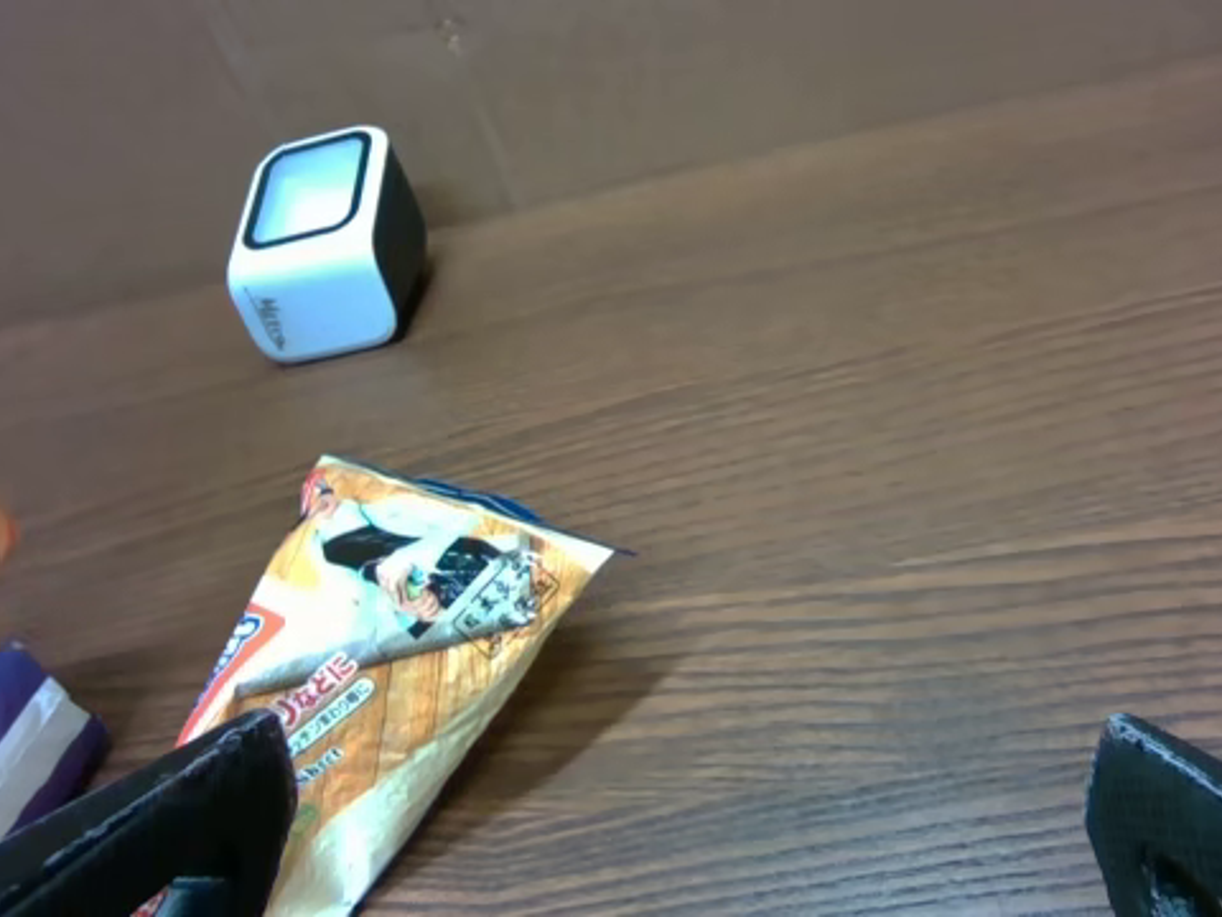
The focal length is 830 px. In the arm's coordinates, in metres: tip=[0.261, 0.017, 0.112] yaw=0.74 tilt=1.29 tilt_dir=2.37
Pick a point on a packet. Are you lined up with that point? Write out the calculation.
Packet: pixel (418, 587)
Where the gripper would land if lowered straight down: below the image
Offset right in the image ≈ -0.087 m
Offset up in the image ≈ 0.092 m
Image right, in the arm's axes = (cos(yaw), sin(yaw)) = (cos(0.74), sin(0.74)) = (0.738, 0.674)
Image up, in the arm's axes = (-sin(yaw), cos(yaw)) = (-0.674, 0.738)
Move = offset right · image right + offset up · image up = -0.087 · (0.738, 0.674) + 0.092 · (-0.674, 0.738) = (-0.126, 0.009) m
Goal = tip + move = (0.261, 0.017) + (-0.126, 0.009) = (0.135, 0.026) m
Distance to move = √((-0.126)² + 0.009²) = 0.126 m
Lined up (within 0.02 m)? 0.126 ≥ 0.02, so no
